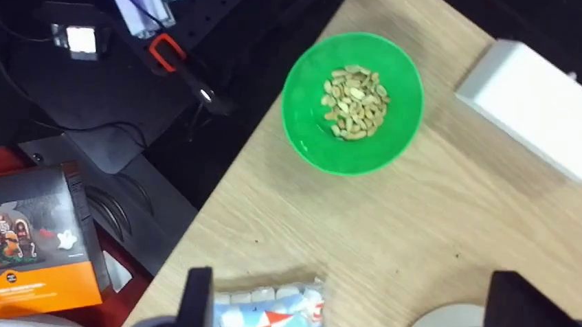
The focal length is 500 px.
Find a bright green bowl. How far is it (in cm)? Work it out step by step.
Location: (400, 130)
Opposite edges: (352, 32), (352, 176)
Size in the image = 176 - 32 = 144 px
True size ~ 15.9 cm
Depth = focal length * true size / size in the image = 500 * 15.9 / 144 = 55.2 cm
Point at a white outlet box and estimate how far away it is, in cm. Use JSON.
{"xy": [548, 110], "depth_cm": 56.1}
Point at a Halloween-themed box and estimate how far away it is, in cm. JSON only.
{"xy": [0, 246], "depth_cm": 86.6}
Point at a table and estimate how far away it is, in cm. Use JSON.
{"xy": [438, 237], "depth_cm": 66.5}
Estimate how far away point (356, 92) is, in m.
0.61
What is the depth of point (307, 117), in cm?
62.2
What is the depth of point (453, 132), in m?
0.63
